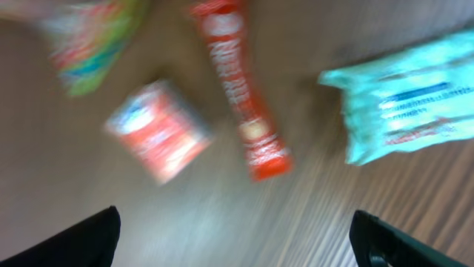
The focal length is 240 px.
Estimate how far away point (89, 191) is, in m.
0.269
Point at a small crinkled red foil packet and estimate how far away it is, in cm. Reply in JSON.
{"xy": [218, 14], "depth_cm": 17.8}
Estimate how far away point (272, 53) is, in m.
0.204
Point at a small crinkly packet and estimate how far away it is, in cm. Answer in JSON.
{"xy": [409, 90], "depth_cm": 18.8}
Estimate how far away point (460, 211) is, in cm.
21.4
